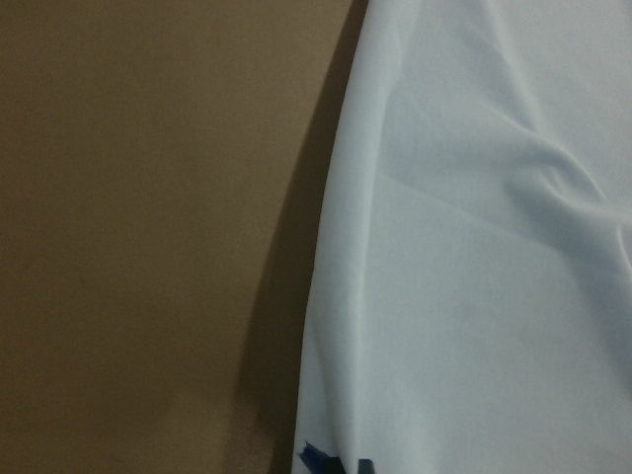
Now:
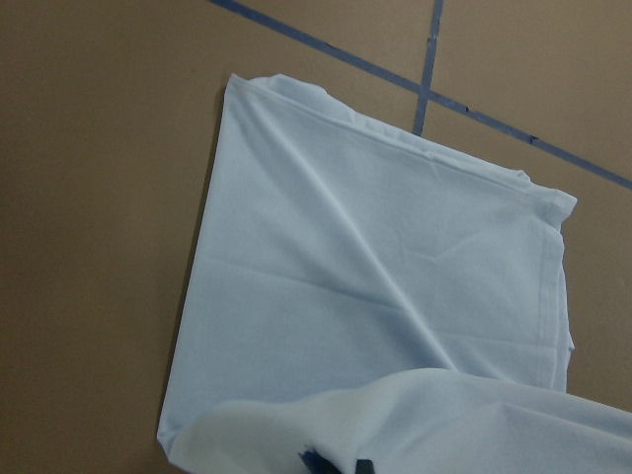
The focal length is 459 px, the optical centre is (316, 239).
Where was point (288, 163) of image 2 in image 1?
out of view
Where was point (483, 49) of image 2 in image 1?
out of view
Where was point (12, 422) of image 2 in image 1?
out of view
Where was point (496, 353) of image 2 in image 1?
out of view
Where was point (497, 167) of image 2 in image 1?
out of view
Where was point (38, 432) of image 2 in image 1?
out of view
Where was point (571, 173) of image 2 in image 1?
out of view
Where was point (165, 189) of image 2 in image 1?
out of view
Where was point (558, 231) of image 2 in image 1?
out of view
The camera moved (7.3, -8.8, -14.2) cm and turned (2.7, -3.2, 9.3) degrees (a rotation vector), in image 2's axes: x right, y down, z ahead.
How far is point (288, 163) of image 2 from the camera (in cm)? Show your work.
In image 1: out of view, so can't triangulate
Estimated depth ≈ 36.7 cm
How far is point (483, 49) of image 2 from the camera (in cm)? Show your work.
In image 1: out of view, so can't triangulate
Estimated depth ≈ 46.3 cm
